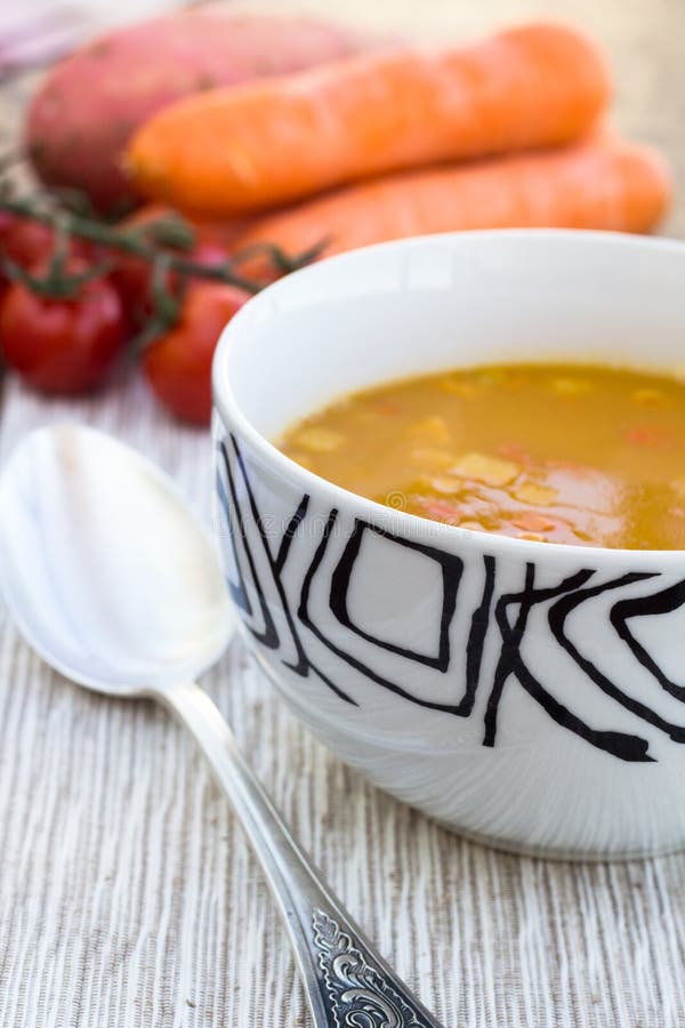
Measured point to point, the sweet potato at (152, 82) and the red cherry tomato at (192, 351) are 132mm apart.
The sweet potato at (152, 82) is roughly 53mm across.
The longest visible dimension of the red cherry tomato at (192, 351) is 35mm.
